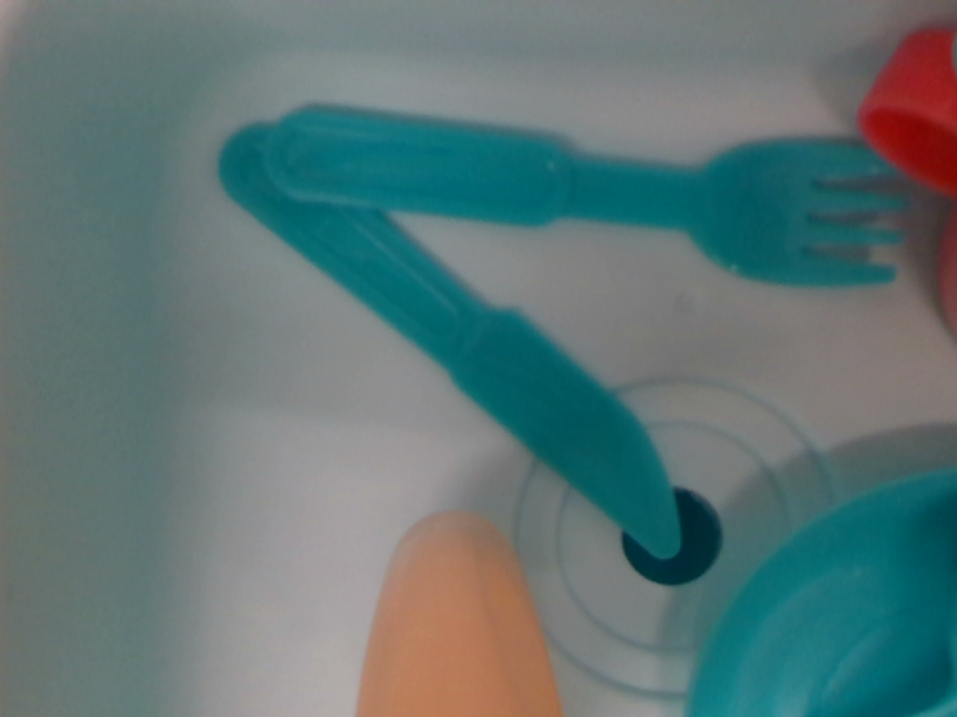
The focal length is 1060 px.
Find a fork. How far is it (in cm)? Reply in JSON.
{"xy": [740, 201], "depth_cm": 18.5}
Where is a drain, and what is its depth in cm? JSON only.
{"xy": [696, 550], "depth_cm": 19.6}
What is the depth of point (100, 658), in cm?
17.2
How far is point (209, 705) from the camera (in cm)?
20.0
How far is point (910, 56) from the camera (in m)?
0.153
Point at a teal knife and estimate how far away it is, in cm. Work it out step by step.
Position in the image: (479, 357)
Endpoints: (234, 135), (678, 514)
Apparent size = √((678 − 234)² + (514 − 135)²) = 584 px
Real size ≈ 10.4 cm
Distance = focal length × real size / apparent size = 1060 × 10.4 / 584 = 18.9 cm
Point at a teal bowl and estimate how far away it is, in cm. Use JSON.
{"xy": [809, 679], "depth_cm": 18.4}
